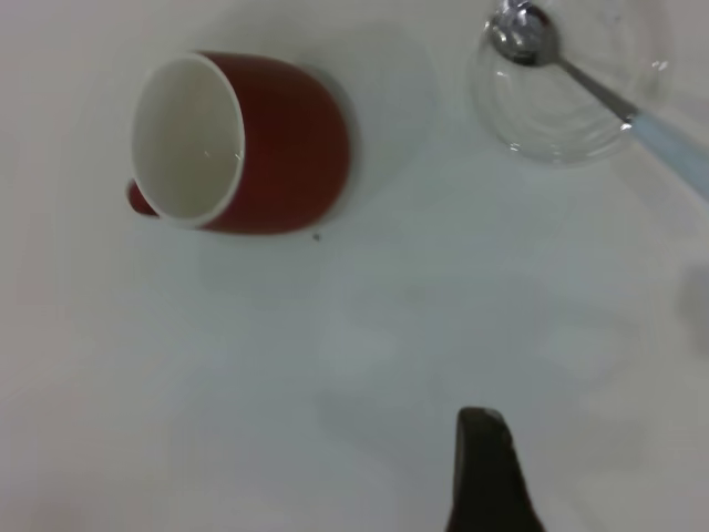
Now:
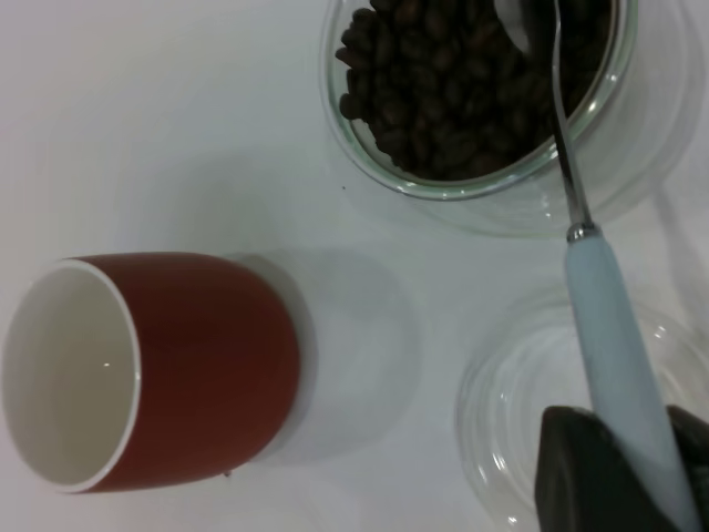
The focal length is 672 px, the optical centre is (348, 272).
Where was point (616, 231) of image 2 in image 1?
out of view
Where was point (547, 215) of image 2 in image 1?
out of view
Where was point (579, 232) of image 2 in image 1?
out of view
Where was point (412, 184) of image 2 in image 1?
out of view
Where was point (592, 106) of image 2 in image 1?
out of view
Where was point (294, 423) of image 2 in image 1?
[356, 179]
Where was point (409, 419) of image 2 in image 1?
[438, 130]
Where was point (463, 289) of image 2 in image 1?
[450, 16]
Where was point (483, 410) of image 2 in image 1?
[489, 93]
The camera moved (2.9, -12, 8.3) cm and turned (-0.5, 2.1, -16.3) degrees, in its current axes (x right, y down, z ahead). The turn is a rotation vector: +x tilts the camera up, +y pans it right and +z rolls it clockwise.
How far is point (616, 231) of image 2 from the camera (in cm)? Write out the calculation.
Match in image 1: out of view, so can't triangulate
Depth by eye ≈ 22.8 cm
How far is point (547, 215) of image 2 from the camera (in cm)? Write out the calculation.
Match in image 1: out of view, so can't triangulate
Depth by eye ≈ 24.1 cm
